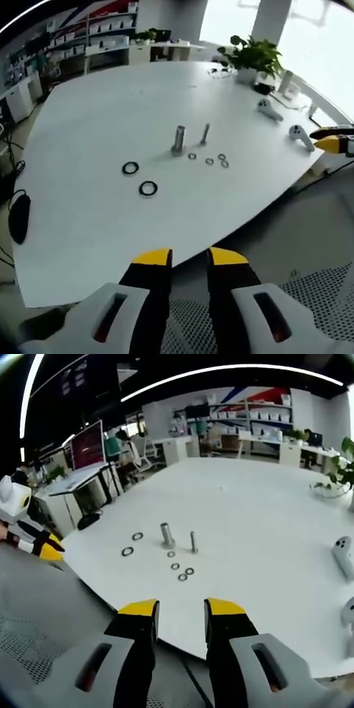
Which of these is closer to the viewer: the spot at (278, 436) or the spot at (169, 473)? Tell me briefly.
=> Pretty sure it's the spot at (169, 473).
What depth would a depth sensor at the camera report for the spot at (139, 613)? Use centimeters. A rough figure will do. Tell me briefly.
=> About 8 cm from the camera.
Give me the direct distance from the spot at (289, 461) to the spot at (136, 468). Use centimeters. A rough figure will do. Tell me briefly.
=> Straight line: 282 cm.
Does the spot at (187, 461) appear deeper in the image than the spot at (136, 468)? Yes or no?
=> no
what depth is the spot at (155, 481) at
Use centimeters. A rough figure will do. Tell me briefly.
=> I'd say 84 cm.
